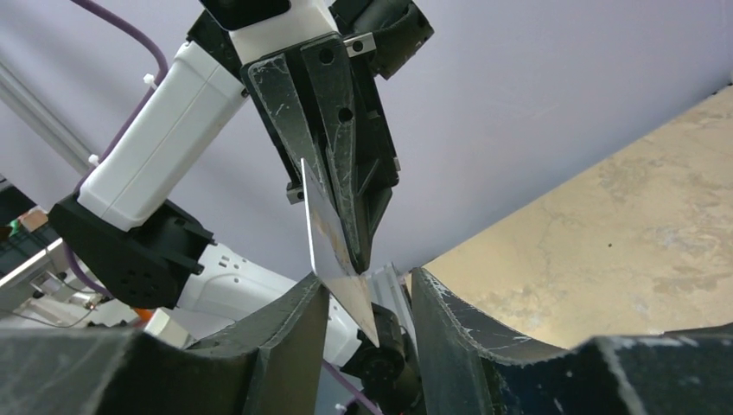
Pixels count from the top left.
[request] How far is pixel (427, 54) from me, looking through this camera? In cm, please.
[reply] 60.0 centimeters.
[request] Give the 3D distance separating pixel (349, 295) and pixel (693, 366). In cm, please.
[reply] 13.4 centimeters.
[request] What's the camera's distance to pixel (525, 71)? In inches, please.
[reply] 25.0 inches.
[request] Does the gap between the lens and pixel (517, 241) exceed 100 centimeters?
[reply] No.
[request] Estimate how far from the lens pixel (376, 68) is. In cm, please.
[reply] 28.2 centimeters.
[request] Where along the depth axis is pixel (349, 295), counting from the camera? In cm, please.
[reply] 15.8 centimeters.
